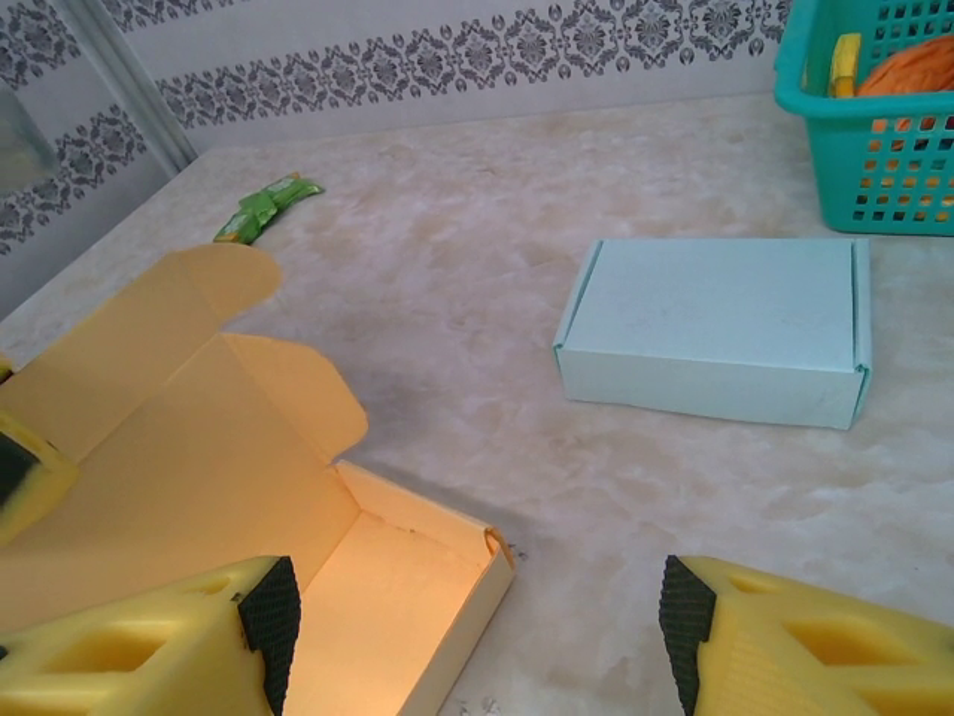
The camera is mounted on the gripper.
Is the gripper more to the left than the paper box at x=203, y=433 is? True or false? false
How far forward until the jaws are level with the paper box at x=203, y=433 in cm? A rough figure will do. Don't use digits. fourteen centimetres
